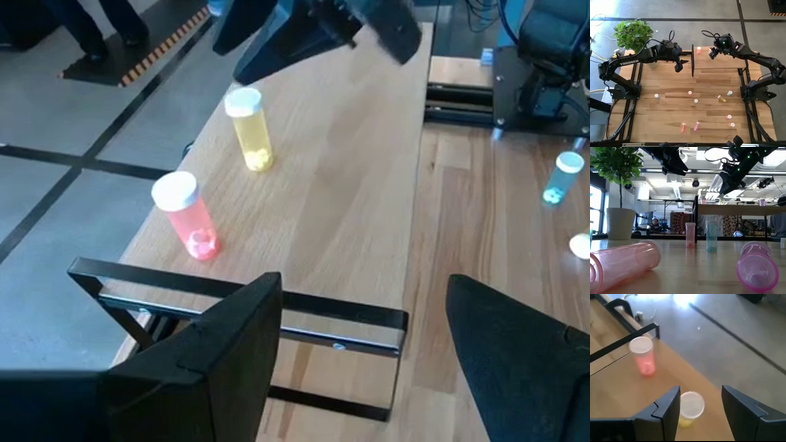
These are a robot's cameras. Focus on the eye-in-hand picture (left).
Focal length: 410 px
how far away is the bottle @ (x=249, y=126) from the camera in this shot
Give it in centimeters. 30.6
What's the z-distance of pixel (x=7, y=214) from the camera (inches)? 70.2
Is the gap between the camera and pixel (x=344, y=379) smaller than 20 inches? yes
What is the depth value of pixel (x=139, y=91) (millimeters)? 2288
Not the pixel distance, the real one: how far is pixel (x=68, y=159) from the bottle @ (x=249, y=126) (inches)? 77.1
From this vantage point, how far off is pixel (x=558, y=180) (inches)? 16.9
